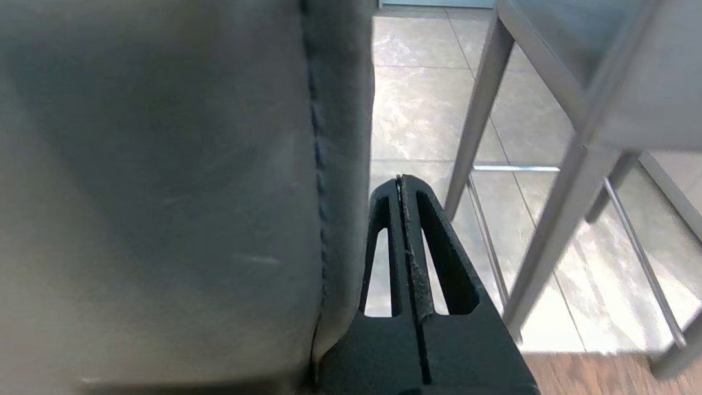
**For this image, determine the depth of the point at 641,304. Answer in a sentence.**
It's about 942 mm away.

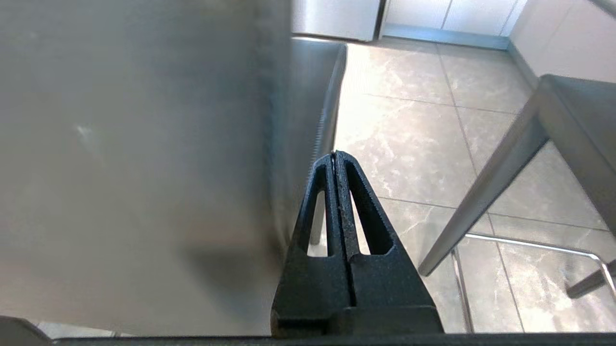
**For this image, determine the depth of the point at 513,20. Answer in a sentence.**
It's about 1634 mm away.

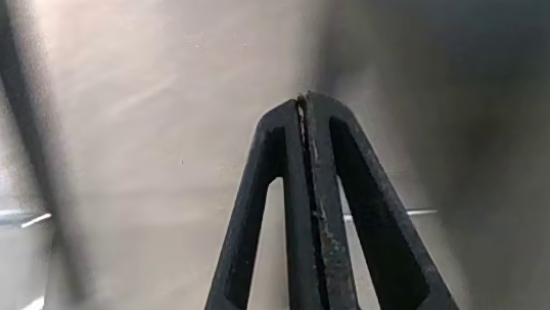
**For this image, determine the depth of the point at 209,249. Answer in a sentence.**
It's about 1080 mm away.

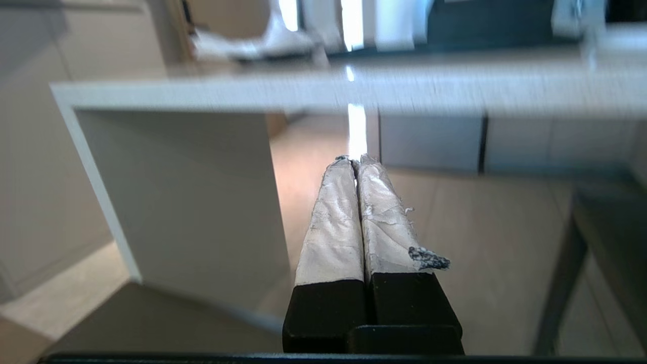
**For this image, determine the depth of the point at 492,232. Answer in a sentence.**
It's about 1543 mm away.

